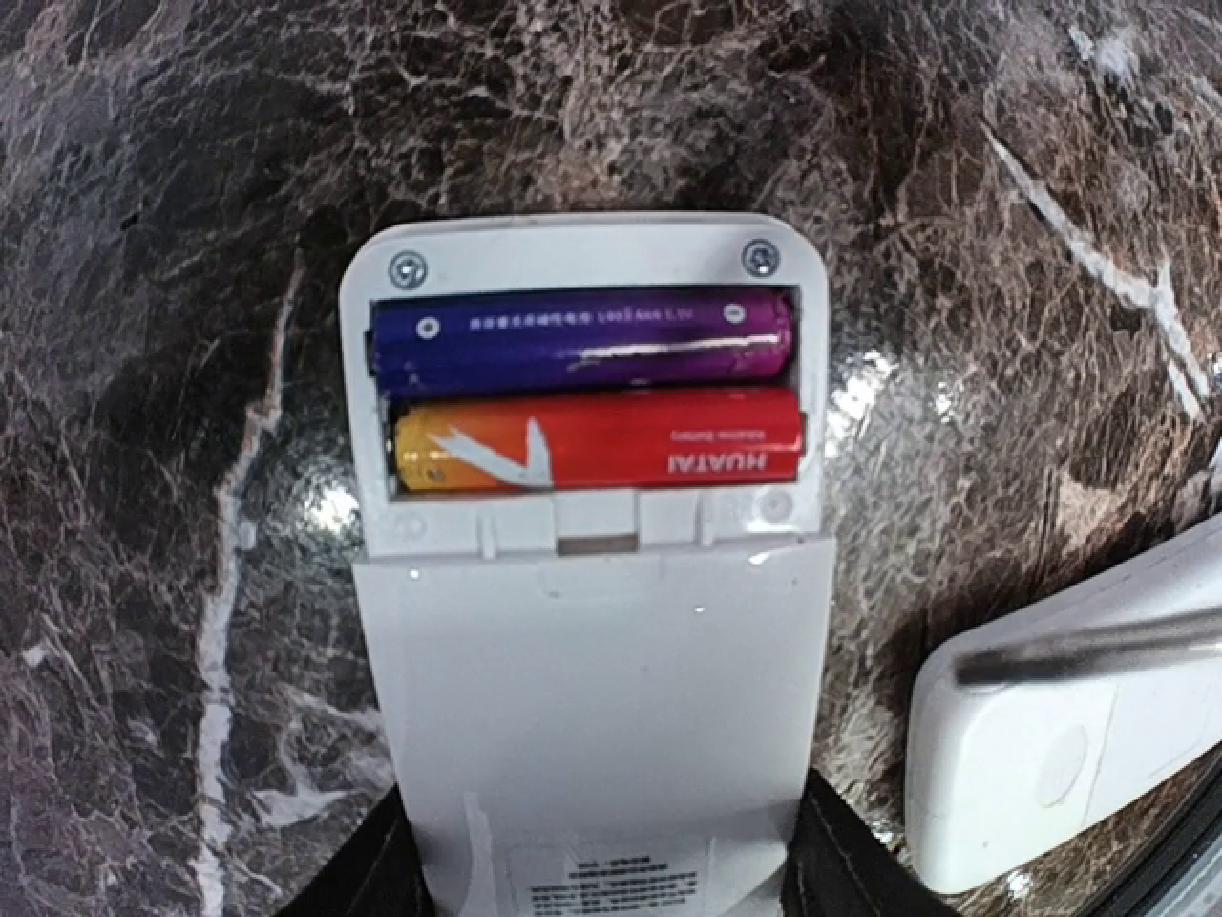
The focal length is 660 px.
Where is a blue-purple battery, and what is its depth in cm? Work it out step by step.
Position in the image: (558, 339)
Edges: (370, 350), (794, 329)
Size in the image = √((794 - 370)² + (350 - 329)²) = 425 px
Physical size ≈ 4.3 cm
Depth = focal length · physical size / size in the image = 660 · 4.3 / 425 = 6.7 cm
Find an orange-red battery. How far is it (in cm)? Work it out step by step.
Position in the image: (680, 438)
Edges: (396, 445), (802, 433)
Size in the image = √((802 - 396)² + (445 - 433)²) = 406 px
Physical size ≈ 4.2 cm
Depth = focal length · physical size / size in the image = 660 · 4.2 / 406 = 6.8 cm
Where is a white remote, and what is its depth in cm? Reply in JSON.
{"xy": [1016, 765], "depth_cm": 8.0}
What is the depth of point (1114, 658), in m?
0.077
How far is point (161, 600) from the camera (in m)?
0.084
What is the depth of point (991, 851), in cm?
8.5
